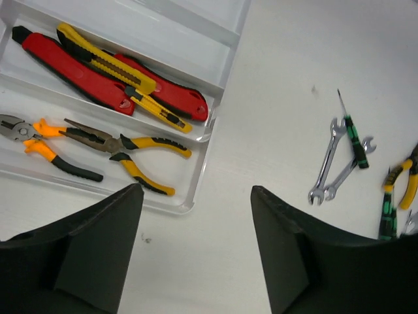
In the pointing direction, the distance still to close between the jaws and the yellow cutter near (112, 68) is 19.6 centimeters.
Relative to the jaws, the side-to-side position of the red cutters near (72, 65) is 15.2 centimeters to the left.
Moving straight along its axis, the tool tip reaches the level of the orange-handled pliers near (39, 140) after 12.4 centimeters.
Relative to the end effector, the orange-handled pliers near (39, 140) falls on the left.
